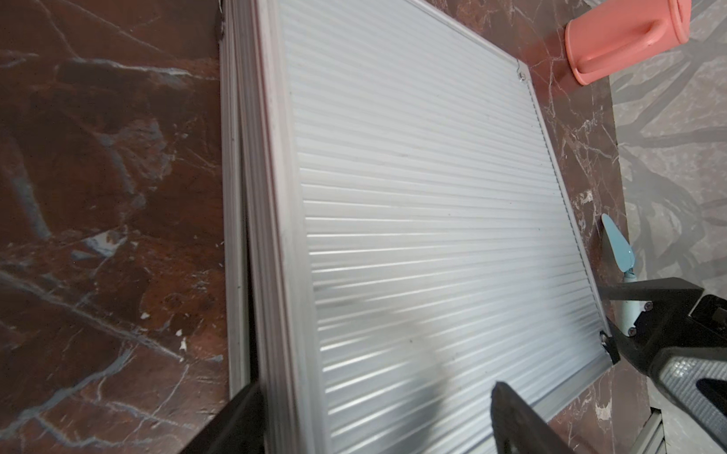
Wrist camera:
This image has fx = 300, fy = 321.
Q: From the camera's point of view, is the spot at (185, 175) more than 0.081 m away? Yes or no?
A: yes
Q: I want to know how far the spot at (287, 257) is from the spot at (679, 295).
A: 0.252 m
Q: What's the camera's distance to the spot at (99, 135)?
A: 0.133 m
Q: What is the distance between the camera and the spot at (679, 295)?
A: 0.186 m
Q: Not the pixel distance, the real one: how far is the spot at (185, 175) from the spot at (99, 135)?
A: 0.034 m
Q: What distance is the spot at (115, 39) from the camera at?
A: 0.139 m
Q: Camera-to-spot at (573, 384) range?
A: 0.152 m
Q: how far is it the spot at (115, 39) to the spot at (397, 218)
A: 0.148 m
